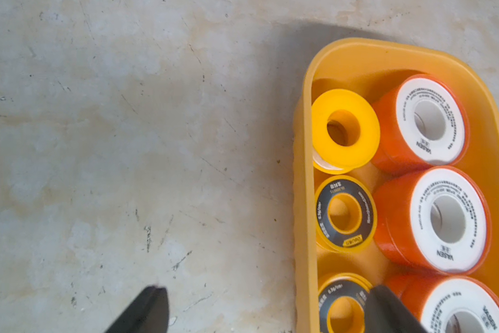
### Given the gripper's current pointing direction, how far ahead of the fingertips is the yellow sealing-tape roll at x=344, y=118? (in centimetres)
16.2 cm

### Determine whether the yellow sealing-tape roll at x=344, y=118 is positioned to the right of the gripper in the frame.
yes

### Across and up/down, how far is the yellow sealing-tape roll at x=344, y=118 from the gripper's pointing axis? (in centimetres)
5.7 cm right, 2.3 cm down

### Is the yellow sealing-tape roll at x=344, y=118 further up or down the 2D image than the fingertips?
up

